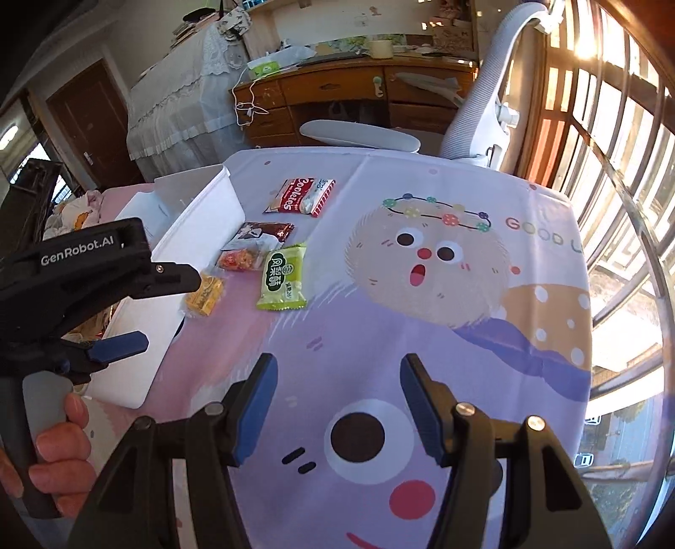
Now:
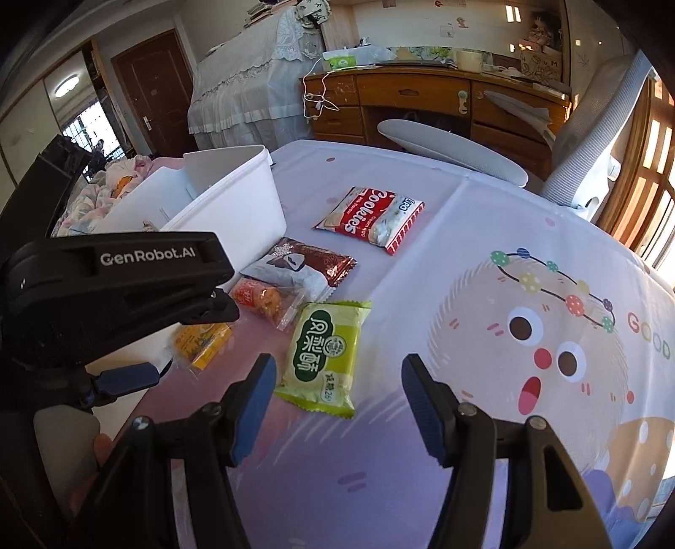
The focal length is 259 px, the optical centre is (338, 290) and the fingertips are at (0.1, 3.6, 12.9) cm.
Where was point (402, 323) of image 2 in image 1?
[327, 251]
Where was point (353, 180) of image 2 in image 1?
[286, 175]
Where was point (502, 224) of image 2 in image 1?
[392, 181]
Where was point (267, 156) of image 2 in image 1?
[226, 171]
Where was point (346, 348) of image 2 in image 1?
[294, 268]
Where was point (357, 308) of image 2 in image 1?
[297, 247]
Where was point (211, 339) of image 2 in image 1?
[211, 291]
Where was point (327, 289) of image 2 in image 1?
[279, 244]
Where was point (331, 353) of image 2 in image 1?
[286, 272]
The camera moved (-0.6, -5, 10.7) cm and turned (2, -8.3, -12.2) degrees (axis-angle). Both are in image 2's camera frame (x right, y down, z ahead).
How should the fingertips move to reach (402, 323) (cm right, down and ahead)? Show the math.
In image 1: (327, 251)
Lens distortion: small
Corrected for the turn = (327, 251) rotated by (-2, 8.3, 12.2) degrees = (372, 262)
Parallax in y = 262 - 323 = -61 px
Pixels from centre = 262 - 290 = -28 px
Depth = (focal length × move down - pixels from centre × move ahead) / parallax = (259 × (-5) - (-28) × 10.7) / (-61) = (-1295 - (-299.6)) / (-61) = -995.4 / (-61) = 16.3 cm
Right of the camera = (x - centre x) × depth / focal length = (402 - 338) × 16.3 / 259 = 4.0 cm
Down from the camera = (y - centre y) × depth / focal length = (323 - 290) × 16.3 / 259 = 2.1 cm
Offset = (right, down, depth) - fingertips = (4.0, 2.1, 16.3) - (0.1, 3.6, 12.9) = (3.9, -1.5, 3.4) cm
Between the fingers? no
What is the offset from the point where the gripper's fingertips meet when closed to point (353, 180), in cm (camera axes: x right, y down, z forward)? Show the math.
In image 1: (286, 175)
Lens distortion: small
Corrected for the turn = (286, 175) rotated by (-2, 8.3, 12.2) degrees = (348, 183)
Parallax in x = 348 - 353 = -5 px, too small to triangulate
Depth by eye ≈ 28.2 cm
Right of the camera ≈ 1.8 cm
Down from the camera ≈ -12.8 cm
Offset = (right, down, depth) - fingertips = (1.8, -12.8, 28.2) - (0.1, 3.6, 12.9) = (1.7, -16.4, 15.3) cm
Between the fingers? no
